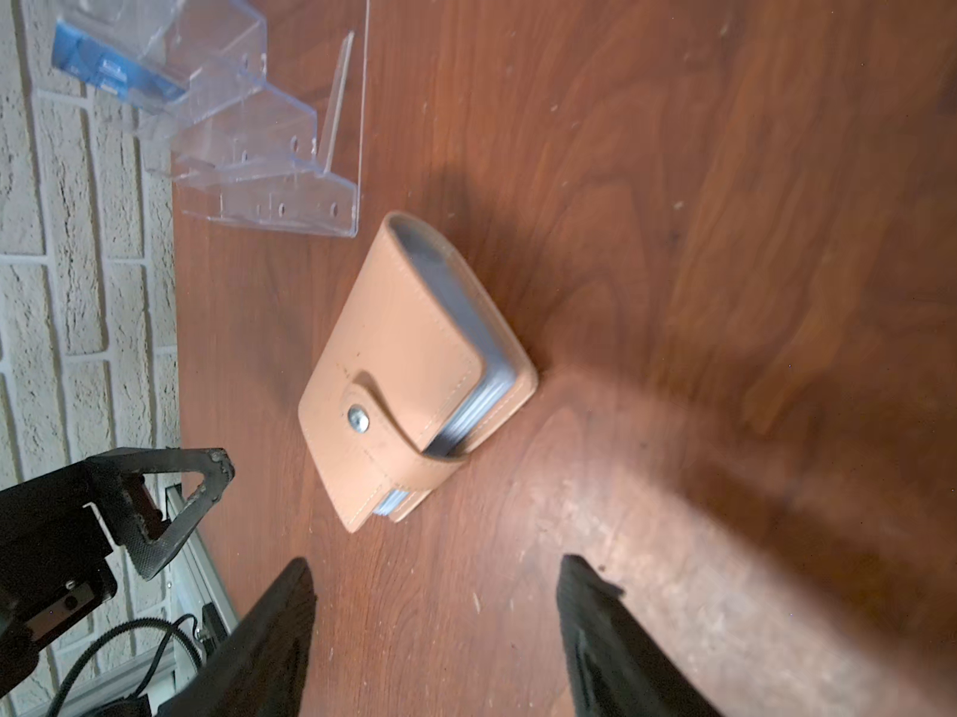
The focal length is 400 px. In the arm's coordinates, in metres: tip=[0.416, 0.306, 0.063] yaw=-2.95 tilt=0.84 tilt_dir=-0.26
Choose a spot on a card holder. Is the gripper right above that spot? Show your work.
Card holder: at (400, 367)
Spot straight below the gripper: (553, 503)
Gap right in the image ≈ -0.040 m
Gap up in the image ≈ 0.040 m
Image right, in the arm's axes = (cos(yaw), sin(yaw)) = (cos(-2.95), sin(-2.95)) = (-0.982, -0.190)
Image up, in the arm's axes = (-sin(yaw), cos(yaw)) = (0.190, -0.982)
Move = gap right × image right + gap up × image up = -0.040 × (-0.982, -0.190) + 0.040 × (0.190, -0.982) = (0.047, -0.032) m
New position = tip + move = (0.416, 0.306) + (0.047, -0.032) = (0.463, 0.274) m
Distance to move = √(0.047² + (-0.032)²) = 0.057 m
Lined up (within 0.02 m)? 0.057 ≥ 0.02, so no
